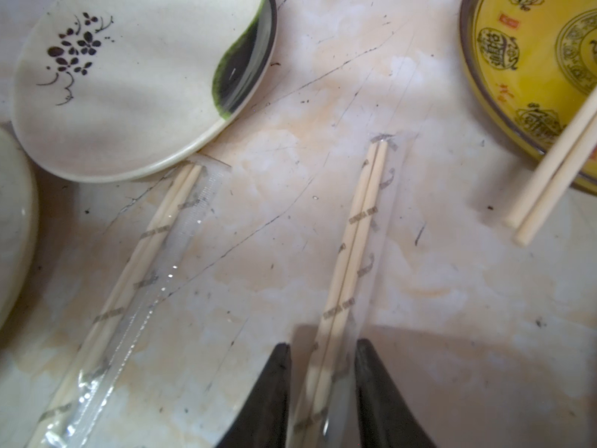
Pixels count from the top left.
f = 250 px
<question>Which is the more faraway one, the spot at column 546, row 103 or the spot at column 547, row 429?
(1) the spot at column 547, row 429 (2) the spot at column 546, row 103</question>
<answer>2</answer>
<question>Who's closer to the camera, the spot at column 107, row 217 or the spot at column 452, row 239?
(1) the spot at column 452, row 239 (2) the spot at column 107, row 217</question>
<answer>1</answer>
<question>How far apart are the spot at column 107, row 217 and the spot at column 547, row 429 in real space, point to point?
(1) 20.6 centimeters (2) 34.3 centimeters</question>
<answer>1</answer>
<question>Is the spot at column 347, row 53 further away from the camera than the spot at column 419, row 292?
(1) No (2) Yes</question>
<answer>2</answer>
